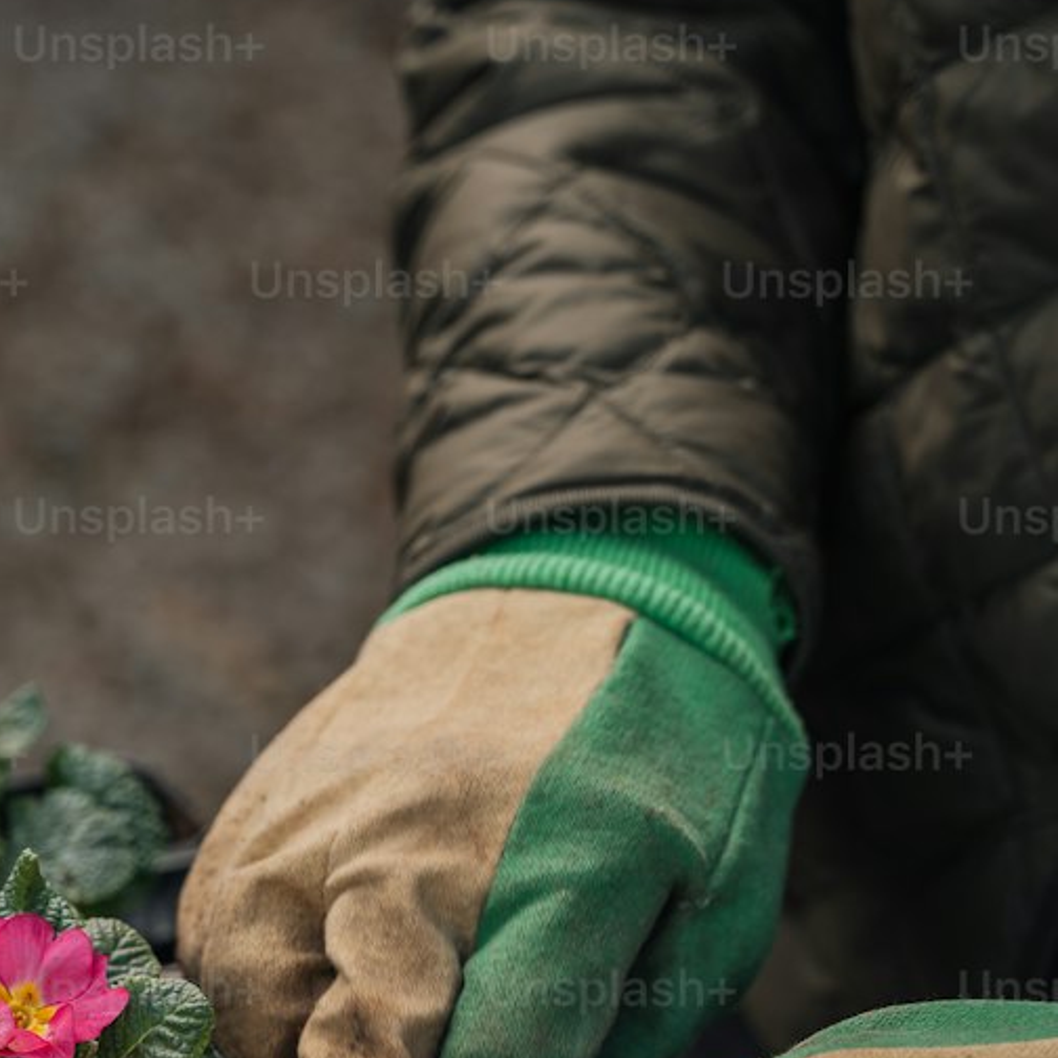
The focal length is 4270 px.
(1) Estimate how far from the lens the green glove cuff seen at (649,588) is. Roughly is fine.
Solution: 111 centimetres
(2) The green glove cuff seen at (649,588) — how long is it? Roughly is fine.
Solution: 10 centimetres
(3) distance the gardening glove seen at (490,878) and the green glove cuff seen at (649,588)
Roughly is fine.
Solution: 11 centimetres
